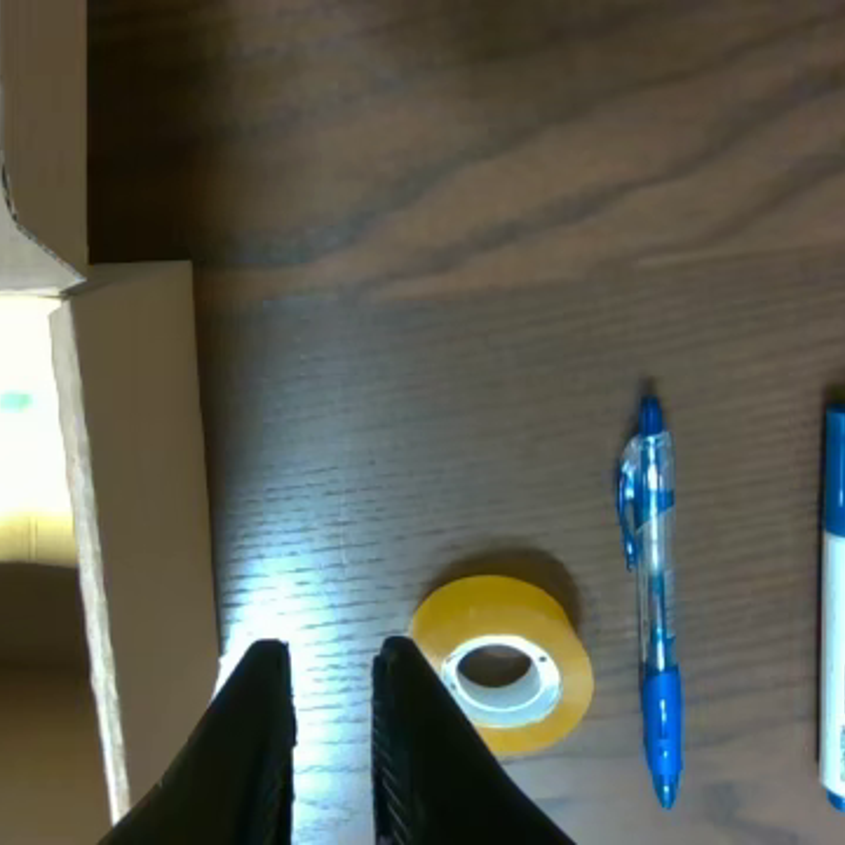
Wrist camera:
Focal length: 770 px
left or right to line up w/ the blue pen at x=649, y=472?
Answer: Going by the photo, right.
Where along the depth axis is the blue pen at x=649, y=472, counting from the camera?
Answer: 0.225 m.
